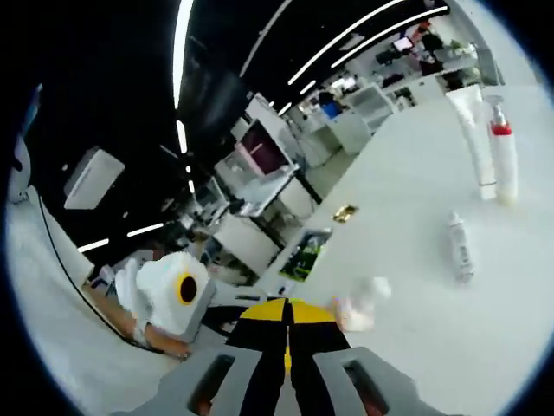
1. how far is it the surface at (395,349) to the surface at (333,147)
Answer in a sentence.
Measured point to point, the surface at (395,349) and the surface at (333,147) are 143.7 inches apart.
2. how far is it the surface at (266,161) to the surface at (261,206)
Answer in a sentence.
Measured point to point, the surface at (266,161) and the surface at (261,206) are 9.6 inches apart.
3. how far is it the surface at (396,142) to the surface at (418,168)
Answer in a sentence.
Measured point to point, the surface at (396,142) and the surface at (418,168) are 9.6 inches apart.
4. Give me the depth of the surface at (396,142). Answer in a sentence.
In camera coordinates, the surface at (396,142) has a depth of 21.5 inches.
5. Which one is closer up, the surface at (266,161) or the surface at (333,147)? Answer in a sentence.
Looking at the surface at (266,161) and the surface at (333,147), what sits nearer the lens is the surface at (266,161).
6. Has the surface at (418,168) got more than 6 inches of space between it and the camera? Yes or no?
Yes
